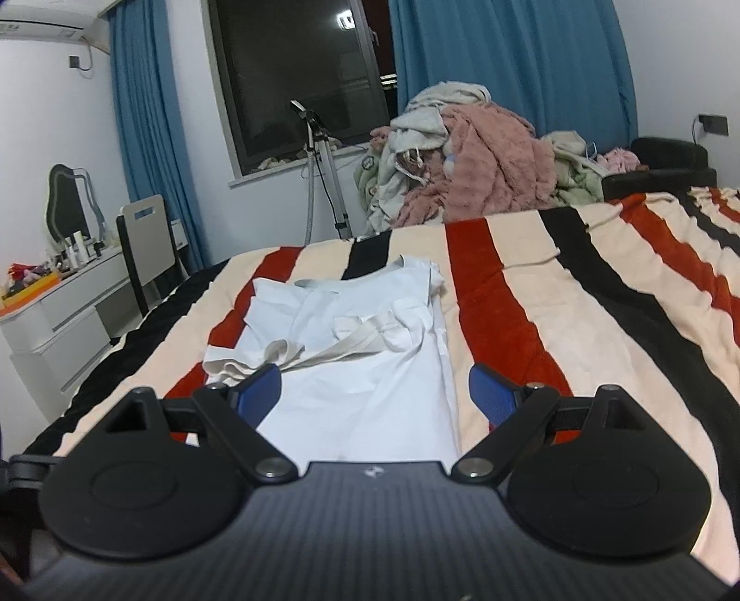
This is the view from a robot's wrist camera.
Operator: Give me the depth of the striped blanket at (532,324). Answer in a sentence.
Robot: The photo places the striped blanket at (532,324) at a depth of 385 mm.
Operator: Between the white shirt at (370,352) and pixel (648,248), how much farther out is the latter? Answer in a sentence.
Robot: The depth offset of pixel (648,248) relative to the white shirt at (370,352) is 116 mm.
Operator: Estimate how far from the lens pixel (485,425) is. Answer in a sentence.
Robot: In this image, the depth of pixel (485,425) is roughly 265 mm.
